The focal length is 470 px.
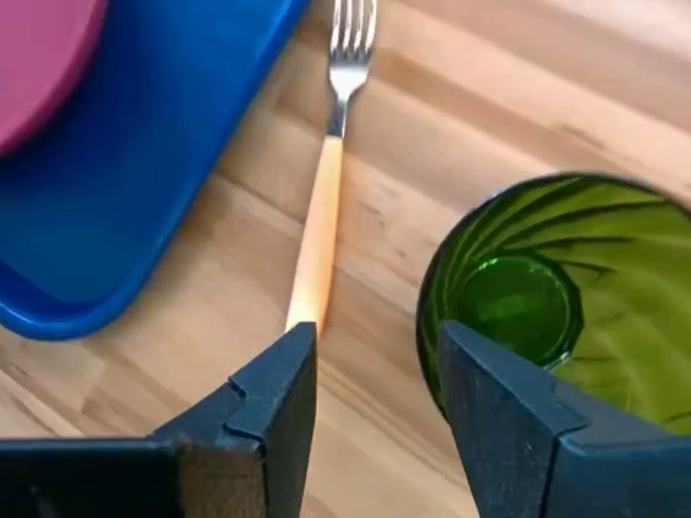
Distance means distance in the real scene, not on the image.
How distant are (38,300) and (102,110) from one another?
0.406 ft

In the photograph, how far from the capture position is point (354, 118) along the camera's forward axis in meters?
0.26

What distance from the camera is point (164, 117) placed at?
28.0cm

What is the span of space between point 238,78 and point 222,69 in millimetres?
12

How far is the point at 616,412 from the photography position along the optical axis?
0.215 feet

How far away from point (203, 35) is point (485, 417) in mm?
279

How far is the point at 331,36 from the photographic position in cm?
26.4

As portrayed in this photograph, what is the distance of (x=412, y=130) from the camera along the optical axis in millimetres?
255

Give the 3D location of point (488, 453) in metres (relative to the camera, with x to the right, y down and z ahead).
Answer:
(0.024, 0.033, 0.079)

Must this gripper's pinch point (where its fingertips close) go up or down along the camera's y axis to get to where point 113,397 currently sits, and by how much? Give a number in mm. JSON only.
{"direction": "down", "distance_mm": 65}

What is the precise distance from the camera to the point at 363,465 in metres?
0.25

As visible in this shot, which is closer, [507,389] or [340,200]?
[507,389]

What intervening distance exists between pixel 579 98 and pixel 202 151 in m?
0.20

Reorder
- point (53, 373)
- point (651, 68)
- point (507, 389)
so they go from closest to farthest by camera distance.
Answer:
point (507, 389), point (651, 68), point (53, 373)

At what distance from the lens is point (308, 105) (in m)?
0.27

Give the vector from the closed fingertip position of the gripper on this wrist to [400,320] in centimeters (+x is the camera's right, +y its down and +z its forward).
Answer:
(2.0, 1.4, 14.2)

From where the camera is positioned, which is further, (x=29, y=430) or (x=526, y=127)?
(x=29, y=430)

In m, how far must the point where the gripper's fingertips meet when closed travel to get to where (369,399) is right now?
0.15

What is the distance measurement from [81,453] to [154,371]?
0.26 metres

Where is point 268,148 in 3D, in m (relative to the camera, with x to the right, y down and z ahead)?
(-0.044, -0.063, 0.269)

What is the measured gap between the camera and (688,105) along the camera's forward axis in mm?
232

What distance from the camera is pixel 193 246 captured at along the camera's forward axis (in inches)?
10.78

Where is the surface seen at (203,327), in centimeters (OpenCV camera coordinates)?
(-8.2, 4.0, 27.0)

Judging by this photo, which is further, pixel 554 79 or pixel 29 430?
pixel 29 430

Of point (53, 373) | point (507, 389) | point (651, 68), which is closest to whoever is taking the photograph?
point (507, 389)

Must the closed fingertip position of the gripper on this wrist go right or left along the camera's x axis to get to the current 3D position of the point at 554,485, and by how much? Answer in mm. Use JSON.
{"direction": "right", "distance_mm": 18}
